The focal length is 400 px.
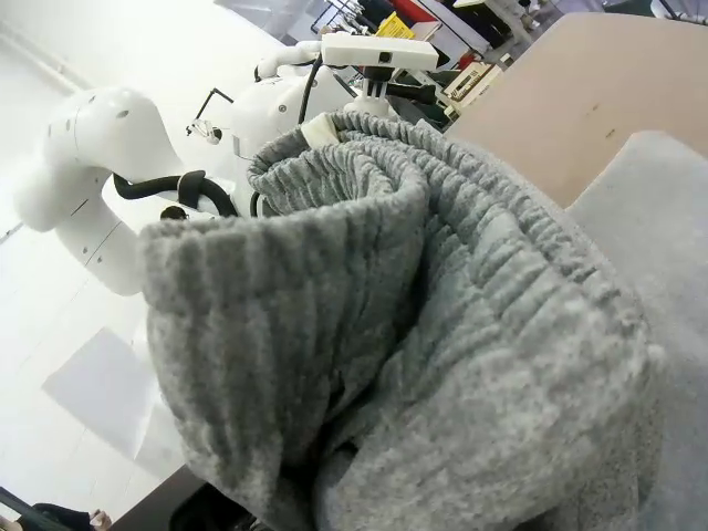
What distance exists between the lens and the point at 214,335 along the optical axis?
0.228ft

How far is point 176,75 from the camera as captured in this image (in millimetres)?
3027

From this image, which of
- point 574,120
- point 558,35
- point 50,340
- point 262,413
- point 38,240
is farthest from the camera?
point 38,240

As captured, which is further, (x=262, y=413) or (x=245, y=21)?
(x=245, y=21)

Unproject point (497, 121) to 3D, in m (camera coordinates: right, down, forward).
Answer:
(0.204, -0.222, 0.520)

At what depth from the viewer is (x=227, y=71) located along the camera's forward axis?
10.526 ft

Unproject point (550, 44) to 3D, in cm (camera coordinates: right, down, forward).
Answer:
(31.1, -36.8, 50.8)

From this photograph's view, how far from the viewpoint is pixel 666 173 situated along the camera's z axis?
22.5 centimetres

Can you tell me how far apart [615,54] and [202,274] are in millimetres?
507

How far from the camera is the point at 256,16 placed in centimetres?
405.9

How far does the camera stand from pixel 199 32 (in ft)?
9.986

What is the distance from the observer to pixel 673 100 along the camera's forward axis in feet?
0.797

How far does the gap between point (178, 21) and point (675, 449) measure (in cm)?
413.4

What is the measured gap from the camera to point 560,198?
0.321 m

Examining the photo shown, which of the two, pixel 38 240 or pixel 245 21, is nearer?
pixel 38 240

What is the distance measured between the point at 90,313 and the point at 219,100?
6.120 feet

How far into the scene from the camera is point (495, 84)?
23.82 inches

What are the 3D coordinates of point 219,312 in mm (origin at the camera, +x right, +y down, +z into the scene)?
(-24, 7, 69)

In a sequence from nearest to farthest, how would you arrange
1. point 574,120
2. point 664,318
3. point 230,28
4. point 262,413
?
1. point 262,413
2. point 664,318
3. point 574,120
4. point 230,28

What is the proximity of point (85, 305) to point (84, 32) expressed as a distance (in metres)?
2.509

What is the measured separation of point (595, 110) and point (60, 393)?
38.78 inches

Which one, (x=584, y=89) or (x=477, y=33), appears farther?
(x=477, y=33)
